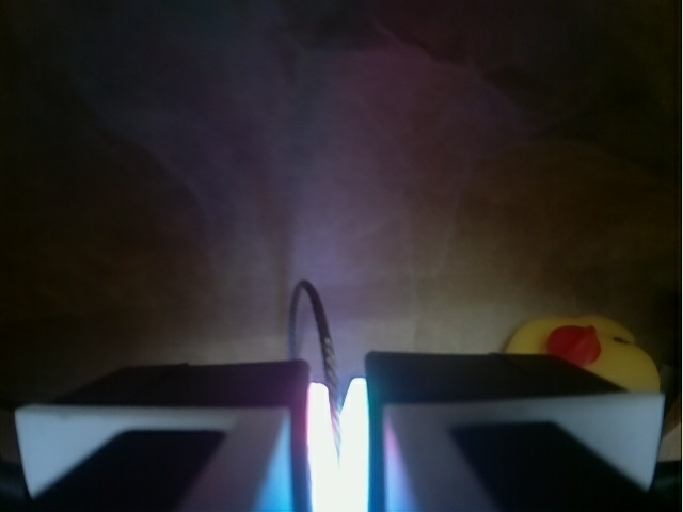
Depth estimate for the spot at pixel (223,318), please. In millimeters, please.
Around 82 mm.
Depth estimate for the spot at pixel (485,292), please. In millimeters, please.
Around 88 mm.
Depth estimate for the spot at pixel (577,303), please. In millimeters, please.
Around 88 mm.
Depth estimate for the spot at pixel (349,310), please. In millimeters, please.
Around 84 mm.
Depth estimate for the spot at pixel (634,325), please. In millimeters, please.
Around 86 mm.
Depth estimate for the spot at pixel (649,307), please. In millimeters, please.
Around 87 mm.
